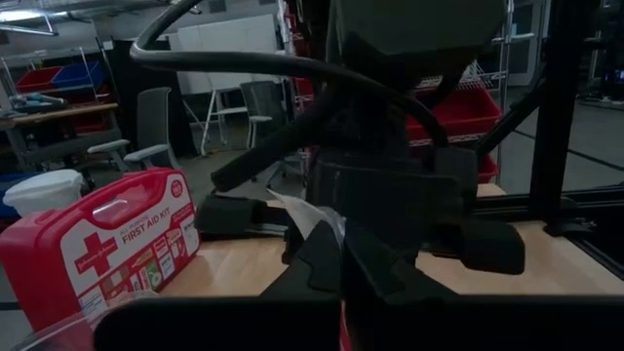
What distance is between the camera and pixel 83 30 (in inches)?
168.58

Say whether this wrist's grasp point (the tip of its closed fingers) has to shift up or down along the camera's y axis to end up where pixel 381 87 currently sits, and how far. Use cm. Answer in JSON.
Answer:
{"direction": "up", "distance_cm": 6.1}

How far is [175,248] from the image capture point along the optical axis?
509 millimetres

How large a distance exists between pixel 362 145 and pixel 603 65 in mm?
5999

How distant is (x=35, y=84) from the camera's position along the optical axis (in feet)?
12.096

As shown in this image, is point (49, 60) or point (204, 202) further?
point (49, 60)

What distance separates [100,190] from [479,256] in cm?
43.9

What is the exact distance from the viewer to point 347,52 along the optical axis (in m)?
0.131

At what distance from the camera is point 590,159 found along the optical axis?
2725mm

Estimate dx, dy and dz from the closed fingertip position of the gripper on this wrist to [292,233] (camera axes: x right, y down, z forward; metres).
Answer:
(-0.022, 0.013, 0.073)

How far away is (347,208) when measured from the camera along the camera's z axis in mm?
127

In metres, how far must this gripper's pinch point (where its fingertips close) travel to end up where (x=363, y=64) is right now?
0.072

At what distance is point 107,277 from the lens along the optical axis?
38.8cm

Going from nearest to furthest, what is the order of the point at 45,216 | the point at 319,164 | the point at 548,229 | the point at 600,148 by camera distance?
the point at 319,164 < the point at 45,216 < the point at 548,229 < the point at 600,148

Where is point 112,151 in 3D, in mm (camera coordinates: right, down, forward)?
(-1384, -182, 2150)

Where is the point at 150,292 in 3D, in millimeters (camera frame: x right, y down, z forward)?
(-236, 166, 453)

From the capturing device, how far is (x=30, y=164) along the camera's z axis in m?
2.813

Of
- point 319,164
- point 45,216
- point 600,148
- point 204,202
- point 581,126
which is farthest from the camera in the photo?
point 581,126

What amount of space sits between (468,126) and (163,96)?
188.2 centimetres

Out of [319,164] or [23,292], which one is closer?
[319,164]

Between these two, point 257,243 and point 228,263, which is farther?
point 257,243

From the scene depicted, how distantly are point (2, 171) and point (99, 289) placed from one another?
146.40 inches

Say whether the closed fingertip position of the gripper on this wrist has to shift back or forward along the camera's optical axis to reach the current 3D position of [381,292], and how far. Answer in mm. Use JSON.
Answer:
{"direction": "back", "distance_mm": 46}

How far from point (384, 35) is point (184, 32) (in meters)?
4.768

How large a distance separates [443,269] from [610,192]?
0.378 meters

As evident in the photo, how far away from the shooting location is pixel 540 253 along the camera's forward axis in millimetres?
455

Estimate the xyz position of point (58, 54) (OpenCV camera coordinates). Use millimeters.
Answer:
(-3294, -1594, 4012)
